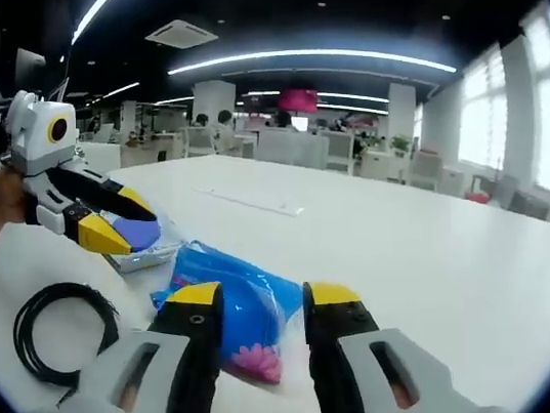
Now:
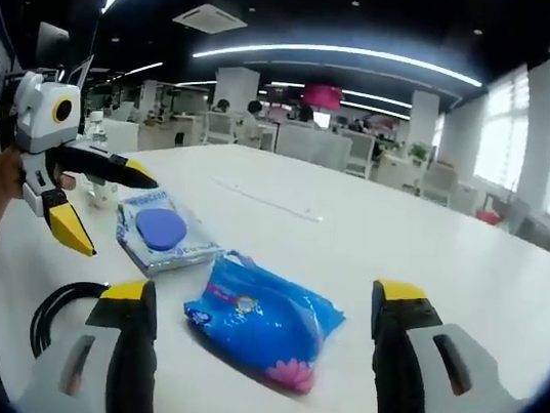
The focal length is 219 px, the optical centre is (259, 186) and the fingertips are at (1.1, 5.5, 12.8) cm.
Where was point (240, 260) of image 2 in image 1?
[201, 248]
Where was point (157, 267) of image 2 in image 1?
[129, 265]
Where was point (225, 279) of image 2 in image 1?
[187, 267]
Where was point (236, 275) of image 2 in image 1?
[196, 261]
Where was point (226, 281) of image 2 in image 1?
[188, 269]
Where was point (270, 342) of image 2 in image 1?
[233, 327]
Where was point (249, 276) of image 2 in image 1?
[207, 260]
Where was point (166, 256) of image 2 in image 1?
[137, 254]
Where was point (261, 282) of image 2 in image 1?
[220, 266]
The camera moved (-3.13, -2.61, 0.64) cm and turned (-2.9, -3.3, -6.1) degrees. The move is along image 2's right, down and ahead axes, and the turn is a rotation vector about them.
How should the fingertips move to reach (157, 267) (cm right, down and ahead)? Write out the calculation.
In image 1: (129, 265)
Lens distortion: large, but it mostly cancels out here
Without the rotation = (129, 265) rotated by (2.9, 3.3, 6.1) degrees = (141, 238)
Disparity in y = 238 - 267 = -29 px
Pixels from centre = 238 - 186 = 52 px
Depth = (focal length * move down - pixels from centre * move ahead) / disparity = (219 * (-2.61) - 52 * 0.64) / (-29) = (-571.59 - 33.28) / (-29) = -604.87 / (-29) = 20.9 cm
Right of the camera: about -11.2 cm
Down from the camera: about 8.9 cm
Offset = (right, down, depth) - fingertips = (-11.2, 8.9, 20.9) - (1.1, 5.5, 12.8) = (-12.3, 3.4, 8.1) cm
Between the fingers? no
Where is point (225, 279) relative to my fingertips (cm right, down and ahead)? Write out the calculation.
In image 1: (187, 267)
Lens distortion: small
Without the rotation = (187, 267) rotated by (2.9, 3.3, 6.1) degrees = (194, 246)
Disparity in y = 246 - 279 = -33 px
Pixels from centre = 246 - 186 = 60 px
Depth = (focal length * move down - pixels from centre * move ahead) / disparity = (219 * (-2.61) - 60 * 0.64) / (-33) = (-571.59 - 38.4) / (-33) = -609.99 / (-33) = 18.5 cm
Right of the camera: about -3.1 cm
Down from the camera: about 8.4 cm
Offset = (right, down, depth) - fingertips = (-3.1, 8.4, 18.5) - (1.1, 5.5, 12.8) = (-4.2, 2.9, 5.7) cm
Between the fingers? no
